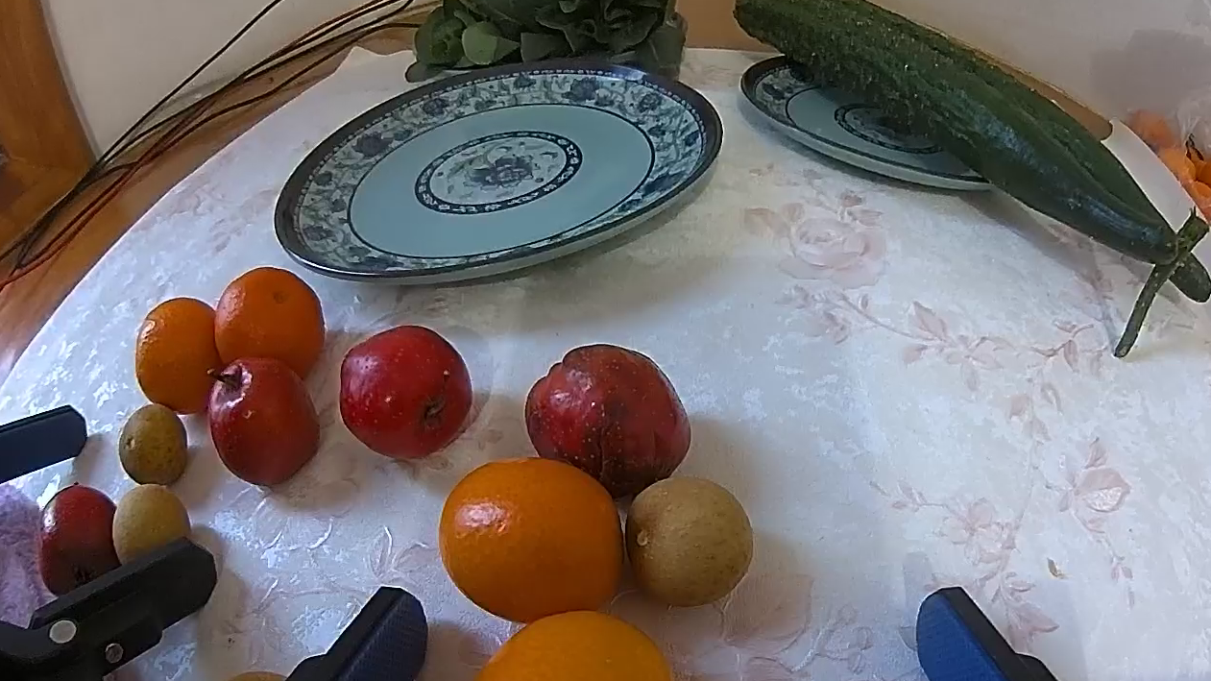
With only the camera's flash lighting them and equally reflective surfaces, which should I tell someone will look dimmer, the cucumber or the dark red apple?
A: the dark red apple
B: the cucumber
B
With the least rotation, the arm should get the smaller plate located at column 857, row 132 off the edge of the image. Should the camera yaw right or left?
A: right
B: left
B
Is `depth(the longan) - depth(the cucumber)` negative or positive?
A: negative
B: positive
A
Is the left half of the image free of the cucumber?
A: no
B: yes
B
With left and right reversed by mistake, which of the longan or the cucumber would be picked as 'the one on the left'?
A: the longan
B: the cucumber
B
